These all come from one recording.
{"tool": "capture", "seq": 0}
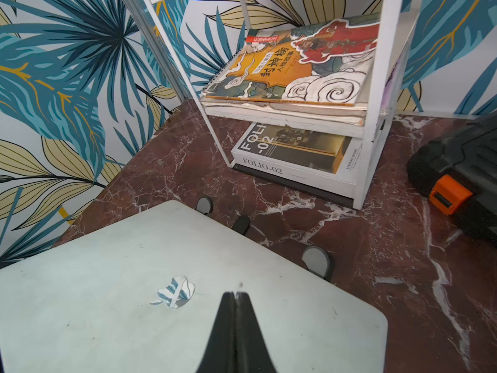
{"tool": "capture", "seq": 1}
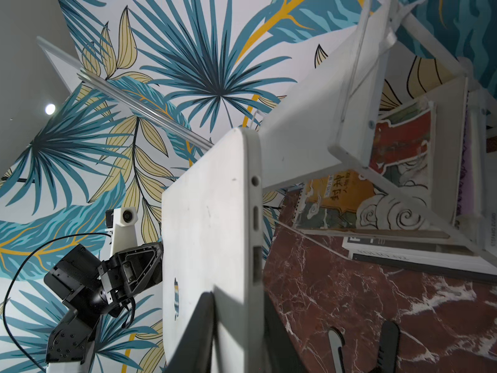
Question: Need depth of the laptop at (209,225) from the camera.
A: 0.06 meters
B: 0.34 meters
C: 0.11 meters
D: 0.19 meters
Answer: C

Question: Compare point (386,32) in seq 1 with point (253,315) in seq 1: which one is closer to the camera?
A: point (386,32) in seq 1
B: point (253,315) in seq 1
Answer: B

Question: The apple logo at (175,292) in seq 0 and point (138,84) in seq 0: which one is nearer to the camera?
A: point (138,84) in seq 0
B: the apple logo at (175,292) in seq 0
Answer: B

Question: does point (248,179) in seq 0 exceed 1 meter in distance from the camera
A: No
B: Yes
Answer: A

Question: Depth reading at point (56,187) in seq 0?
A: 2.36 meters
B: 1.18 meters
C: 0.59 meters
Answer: C

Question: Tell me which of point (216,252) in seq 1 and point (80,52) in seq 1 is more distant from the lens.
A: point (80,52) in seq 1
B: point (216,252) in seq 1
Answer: A

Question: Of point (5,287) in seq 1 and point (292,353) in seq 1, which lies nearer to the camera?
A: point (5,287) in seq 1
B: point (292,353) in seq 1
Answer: B

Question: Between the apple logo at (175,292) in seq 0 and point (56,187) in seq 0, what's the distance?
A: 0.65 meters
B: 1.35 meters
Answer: A

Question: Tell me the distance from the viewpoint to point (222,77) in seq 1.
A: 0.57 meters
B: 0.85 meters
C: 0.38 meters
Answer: A

